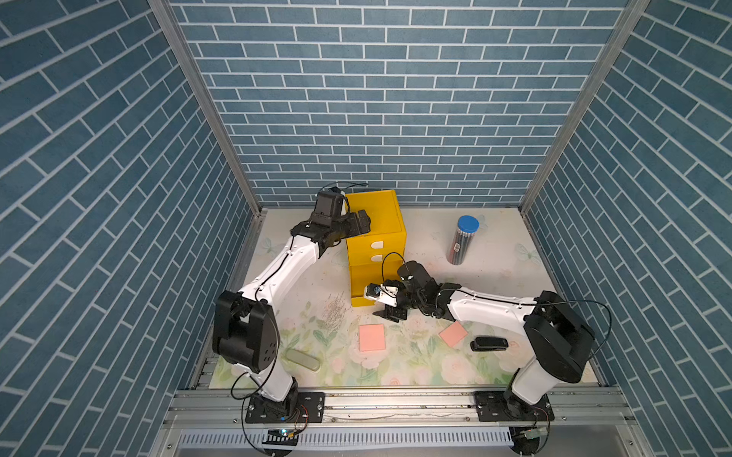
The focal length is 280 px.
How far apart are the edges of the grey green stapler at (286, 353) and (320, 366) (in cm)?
11.0
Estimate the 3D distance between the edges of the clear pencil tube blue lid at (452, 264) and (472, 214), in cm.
20.9
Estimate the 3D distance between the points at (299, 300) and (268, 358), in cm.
48.4
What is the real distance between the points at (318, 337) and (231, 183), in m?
0.68
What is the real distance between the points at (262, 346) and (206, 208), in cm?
63.7
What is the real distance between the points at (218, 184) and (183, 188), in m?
0.19
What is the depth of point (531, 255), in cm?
109.0
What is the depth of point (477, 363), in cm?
83.5
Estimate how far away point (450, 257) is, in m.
1.05
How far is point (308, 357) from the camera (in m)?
0.81
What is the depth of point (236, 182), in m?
1.12
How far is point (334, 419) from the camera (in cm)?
73.6
